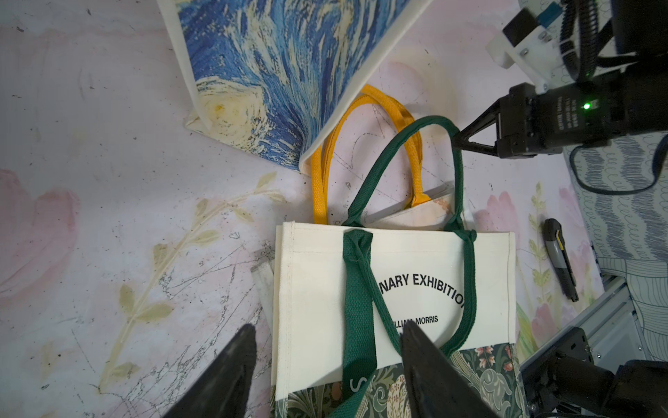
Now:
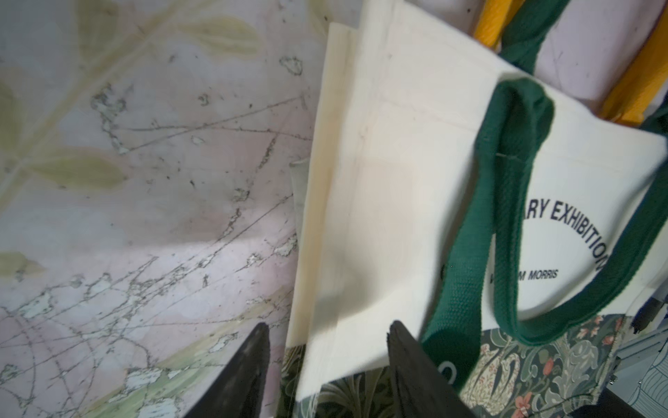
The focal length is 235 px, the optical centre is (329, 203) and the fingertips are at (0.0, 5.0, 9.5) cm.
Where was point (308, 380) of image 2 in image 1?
[280, 388]
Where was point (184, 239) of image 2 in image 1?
[201, 331]
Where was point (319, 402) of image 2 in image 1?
[288, 407]
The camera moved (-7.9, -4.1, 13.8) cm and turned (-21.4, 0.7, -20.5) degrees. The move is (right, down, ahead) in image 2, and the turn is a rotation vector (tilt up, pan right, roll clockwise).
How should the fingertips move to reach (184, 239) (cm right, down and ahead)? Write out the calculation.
In image 1: (201, 331)
Lens distortion: small, but non-square pixels can throw off triangulation
Estimated depth ≈ 11.7 cm
Right of the camera = (x − centre x) × depth / focal length = (184 − 329) × 11.7 / 235 = -7.2 cm
Down from the camera = (y − centre y) × depth / focal length = (239 − 203) × 11.7 / 235 = 1.8 cm
From the fingertips = (right, down, depth) − fingertips = (-7.2, 1.8, 11.7) − (0.0, 5.0, 9.5) = (-7.2, -3.2, 2.2) cm
Between the fingers? no
